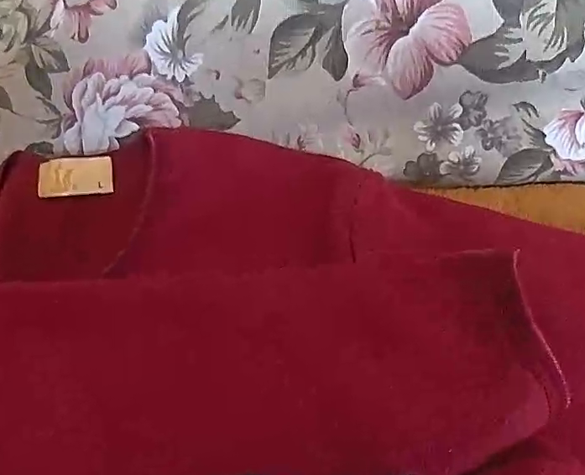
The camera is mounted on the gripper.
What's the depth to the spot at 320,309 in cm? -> 15.5
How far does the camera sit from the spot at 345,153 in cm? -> 25.7
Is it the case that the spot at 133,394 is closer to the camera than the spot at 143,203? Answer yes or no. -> Yes.
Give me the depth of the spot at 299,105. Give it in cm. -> 24.6
